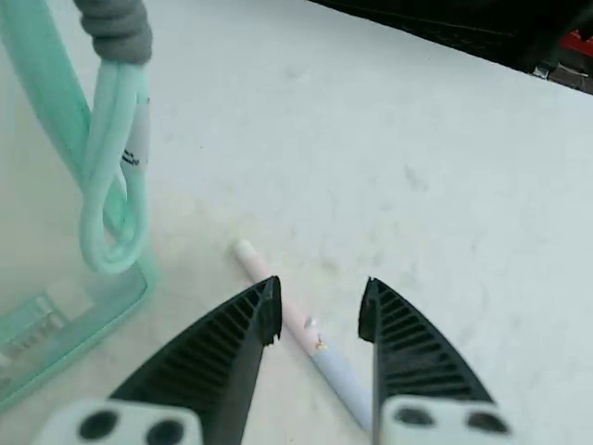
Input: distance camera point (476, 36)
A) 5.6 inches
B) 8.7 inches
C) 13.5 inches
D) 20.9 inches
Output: D)
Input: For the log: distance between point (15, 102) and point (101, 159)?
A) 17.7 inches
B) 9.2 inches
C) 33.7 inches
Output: B)
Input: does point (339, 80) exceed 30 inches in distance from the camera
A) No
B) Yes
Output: A)
